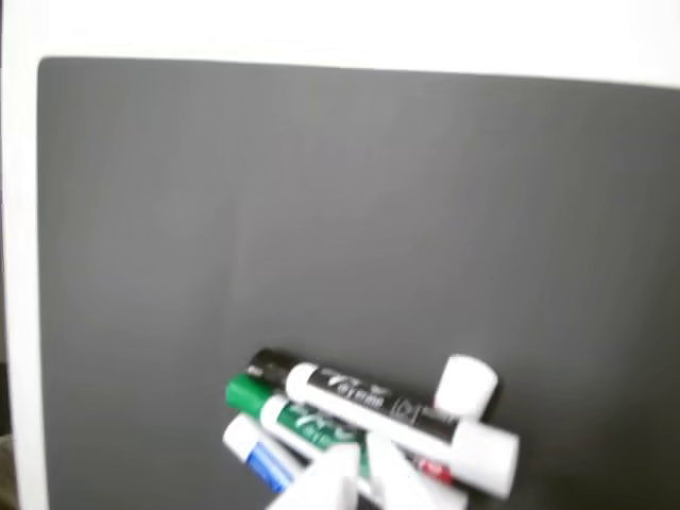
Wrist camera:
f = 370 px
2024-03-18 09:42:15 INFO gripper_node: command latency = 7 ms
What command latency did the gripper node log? 7 ms
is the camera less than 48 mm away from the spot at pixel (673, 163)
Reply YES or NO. NO
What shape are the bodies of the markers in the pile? The marker bodies are cylindrical.
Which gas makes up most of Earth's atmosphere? Nitrogen makes up most of Earth's atmosphere.
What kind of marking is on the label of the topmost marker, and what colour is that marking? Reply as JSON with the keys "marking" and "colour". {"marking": "printed lettering", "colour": "white"}
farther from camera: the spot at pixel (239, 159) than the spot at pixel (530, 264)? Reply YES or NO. YES
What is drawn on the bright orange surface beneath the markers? The surface is dark grey, not orange.
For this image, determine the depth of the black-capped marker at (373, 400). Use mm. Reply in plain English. 148 mm, roughly.
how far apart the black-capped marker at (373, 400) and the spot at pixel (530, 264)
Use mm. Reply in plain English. I get 80 mm.
